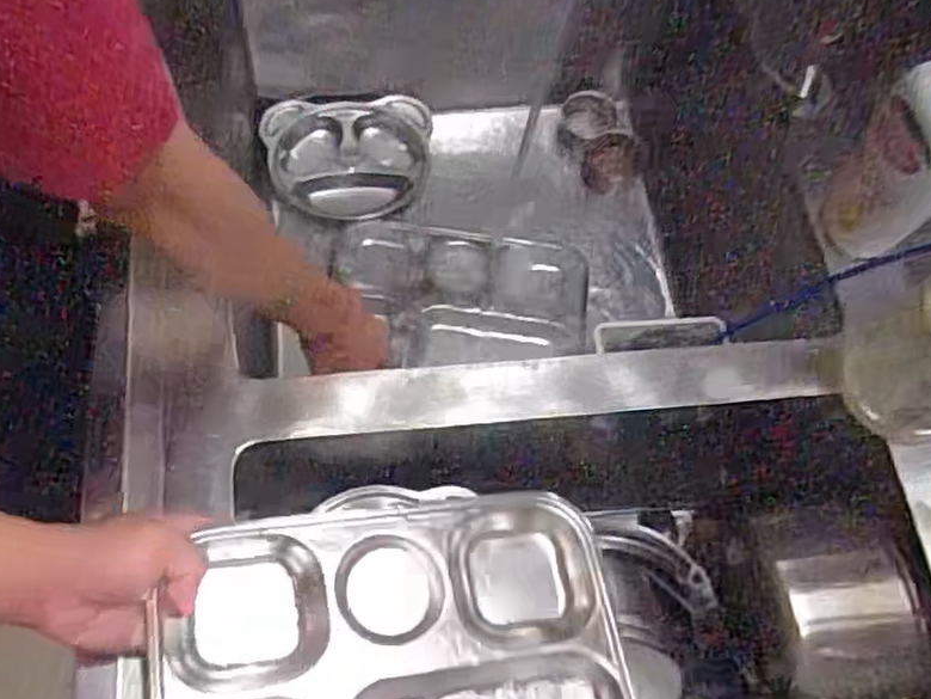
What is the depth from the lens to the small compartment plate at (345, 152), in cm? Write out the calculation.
Edge pixels: (259, 139), (431, 139)
True size across the line of sight ~ 21.6 cm
Size in the image = 431 - 259 = 172 px
Focal length ~ 820 px
Depth = focal length * true size / size in the image = 820 * 21.6 / 172 = 103.0 cm
